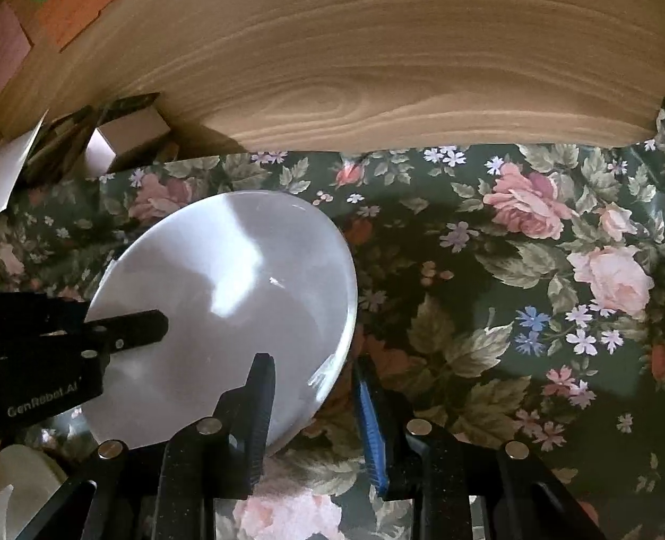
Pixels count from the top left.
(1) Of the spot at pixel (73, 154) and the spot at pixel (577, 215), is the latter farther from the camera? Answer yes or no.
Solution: no
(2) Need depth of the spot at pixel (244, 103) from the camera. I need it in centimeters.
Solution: 23.4 centimeters
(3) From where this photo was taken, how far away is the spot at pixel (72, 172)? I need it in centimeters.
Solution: 20.8 centimeters
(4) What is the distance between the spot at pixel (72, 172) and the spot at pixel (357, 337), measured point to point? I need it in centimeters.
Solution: 26.8 centimeters
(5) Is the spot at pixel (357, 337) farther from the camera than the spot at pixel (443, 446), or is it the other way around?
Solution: the spot at pixel (357, 337)
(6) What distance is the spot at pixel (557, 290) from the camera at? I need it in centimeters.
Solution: 14.1 centimeters
